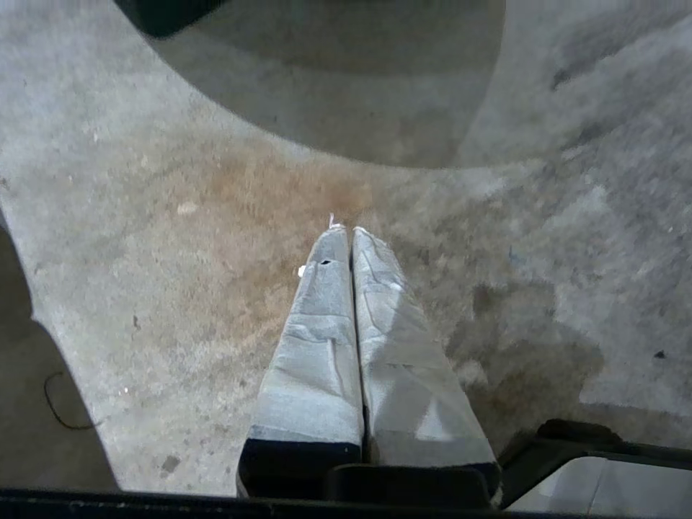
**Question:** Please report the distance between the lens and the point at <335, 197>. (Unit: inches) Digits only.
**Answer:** 26.0

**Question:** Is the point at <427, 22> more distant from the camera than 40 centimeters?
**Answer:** Yes

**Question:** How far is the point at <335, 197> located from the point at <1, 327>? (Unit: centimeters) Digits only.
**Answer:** 48.1

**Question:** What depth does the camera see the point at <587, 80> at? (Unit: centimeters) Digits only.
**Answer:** 73.3

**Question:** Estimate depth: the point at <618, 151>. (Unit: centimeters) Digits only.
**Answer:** 71.7

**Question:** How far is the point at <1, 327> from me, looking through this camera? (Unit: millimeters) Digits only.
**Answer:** 578

